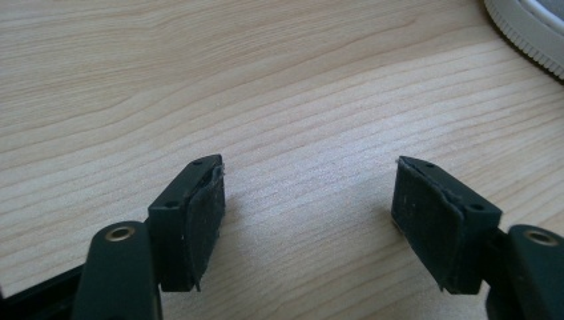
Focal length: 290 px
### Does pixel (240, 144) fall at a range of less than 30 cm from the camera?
Yes

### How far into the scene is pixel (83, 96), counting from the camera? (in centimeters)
13.4 cm

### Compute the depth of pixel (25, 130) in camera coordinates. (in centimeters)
12.5 cm

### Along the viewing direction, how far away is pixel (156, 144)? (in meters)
0.121 m

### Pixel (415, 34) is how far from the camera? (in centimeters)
15.8 cm

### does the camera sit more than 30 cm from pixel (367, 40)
No

